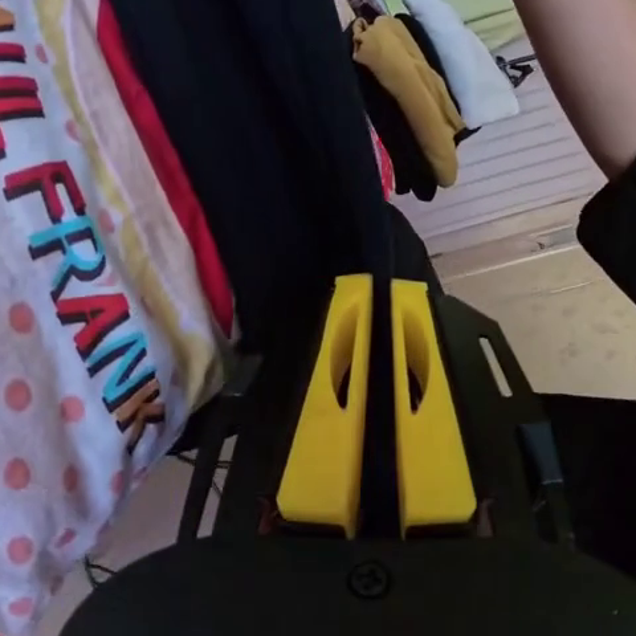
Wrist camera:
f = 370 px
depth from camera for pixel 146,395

~16.6 centimeters

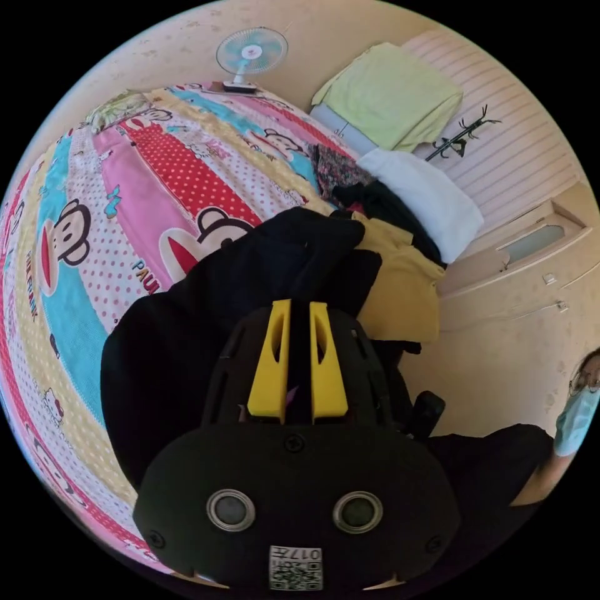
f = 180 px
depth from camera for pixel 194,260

~28.3 centimeters

